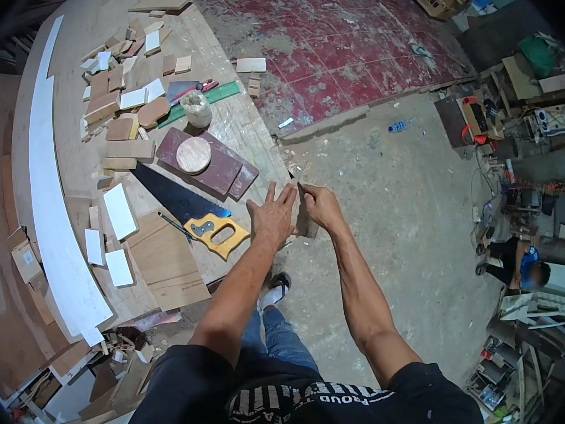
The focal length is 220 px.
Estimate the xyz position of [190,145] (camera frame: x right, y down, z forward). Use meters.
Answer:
(-0.226, -0.165, 0.484)

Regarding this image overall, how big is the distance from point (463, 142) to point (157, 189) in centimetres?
221.7

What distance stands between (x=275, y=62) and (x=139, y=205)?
118.9 centimetres

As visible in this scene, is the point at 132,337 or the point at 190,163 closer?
the point at 190,163

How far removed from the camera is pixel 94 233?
448 millimetres

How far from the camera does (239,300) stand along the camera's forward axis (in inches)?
11.74

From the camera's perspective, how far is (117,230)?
1.580 ft

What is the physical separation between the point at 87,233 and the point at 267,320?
88.5 centimetres

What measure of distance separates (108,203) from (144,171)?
145mm

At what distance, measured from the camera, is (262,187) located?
57.0cm

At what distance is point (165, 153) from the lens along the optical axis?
0.49m

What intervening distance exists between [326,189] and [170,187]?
0.41m

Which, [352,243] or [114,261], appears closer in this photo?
[352,243]

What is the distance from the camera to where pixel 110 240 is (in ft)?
1.61

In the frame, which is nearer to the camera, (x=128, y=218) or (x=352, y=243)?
(x=352, y=243)

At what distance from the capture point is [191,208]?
0.53 meters

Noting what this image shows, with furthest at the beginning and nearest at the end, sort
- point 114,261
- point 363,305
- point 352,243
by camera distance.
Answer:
point 114,261 > point 352,243 > point 363,305

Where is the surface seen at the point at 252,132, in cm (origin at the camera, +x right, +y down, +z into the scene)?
(-8.1, -21.5, 56.1)

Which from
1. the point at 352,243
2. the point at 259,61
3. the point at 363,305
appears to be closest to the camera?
the point at 363,305

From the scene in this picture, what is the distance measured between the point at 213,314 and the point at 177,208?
0.36 metres

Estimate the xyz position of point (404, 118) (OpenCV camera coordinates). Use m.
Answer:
(0.966, -0.741, 1.409)

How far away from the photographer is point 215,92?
540mm

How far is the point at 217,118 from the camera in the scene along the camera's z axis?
21.52 inches
